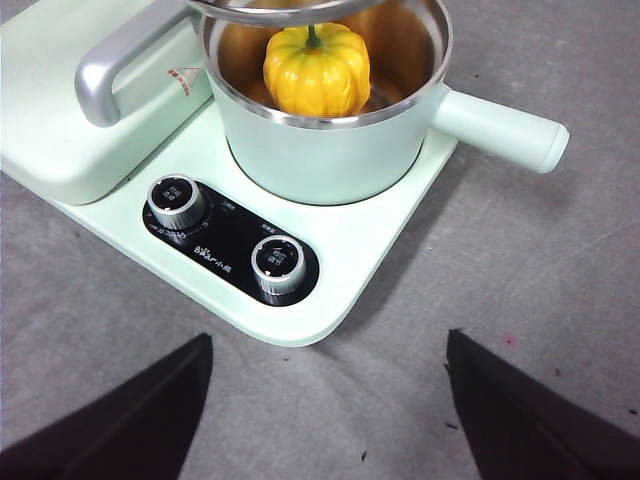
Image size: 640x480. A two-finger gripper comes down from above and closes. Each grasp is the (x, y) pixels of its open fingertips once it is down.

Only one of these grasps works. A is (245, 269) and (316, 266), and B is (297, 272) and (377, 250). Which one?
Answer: A

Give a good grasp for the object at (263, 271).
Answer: [[238, 278], [322, 263]]

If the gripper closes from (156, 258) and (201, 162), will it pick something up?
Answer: No

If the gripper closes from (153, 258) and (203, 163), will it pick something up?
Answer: No

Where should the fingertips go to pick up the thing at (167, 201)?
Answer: [[145, 173], [217, 244]]

